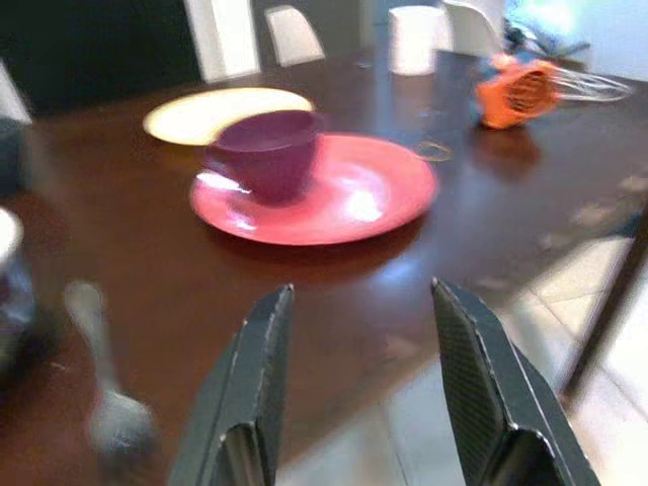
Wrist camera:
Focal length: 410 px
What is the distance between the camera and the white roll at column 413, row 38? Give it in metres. Somewhere near 0.694 m.
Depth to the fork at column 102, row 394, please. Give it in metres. Roughly 0.226 m from the viewpoint.
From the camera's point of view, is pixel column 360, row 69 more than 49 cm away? yes
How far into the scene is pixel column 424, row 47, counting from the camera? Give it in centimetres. I'd say 70.4 cm.
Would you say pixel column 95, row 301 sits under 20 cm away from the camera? no
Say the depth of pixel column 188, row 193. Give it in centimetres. It's roughly 41.3 cm from the lens.
